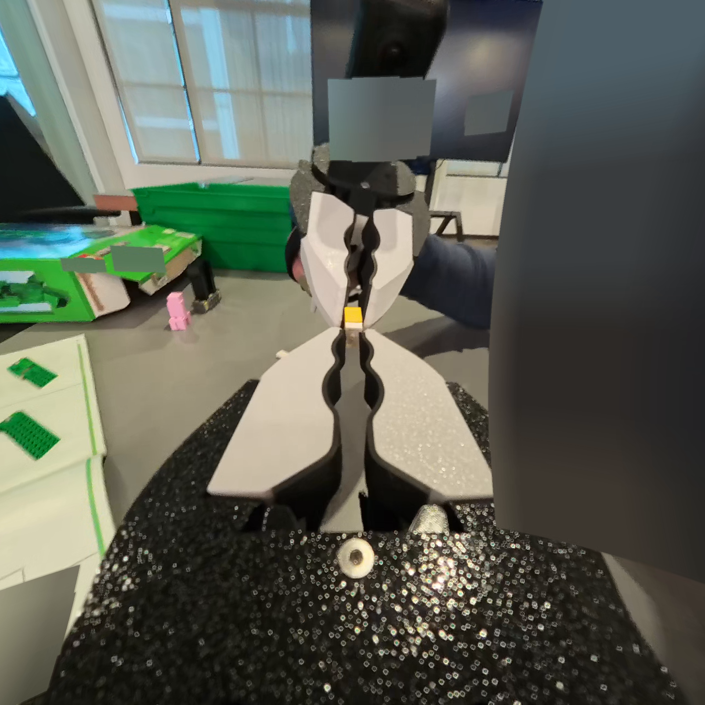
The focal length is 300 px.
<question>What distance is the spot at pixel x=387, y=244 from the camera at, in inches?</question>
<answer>~6.8 inches</answer>
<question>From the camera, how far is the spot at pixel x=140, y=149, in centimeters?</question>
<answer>~344.9 centimeters</answer>
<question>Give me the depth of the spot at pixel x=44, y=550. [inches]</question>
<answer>~5.8 inches</answer>
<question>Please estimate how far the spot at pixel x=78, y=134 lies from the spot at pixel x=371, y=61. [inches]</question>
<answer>~177.0 inches</answer>
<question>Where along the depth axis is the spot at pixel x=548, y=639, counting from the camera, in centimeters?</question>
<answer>~4.1 centimeters</answer>
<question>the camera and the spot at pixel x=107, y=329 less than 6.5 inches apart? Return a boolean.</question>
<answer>False</answer>
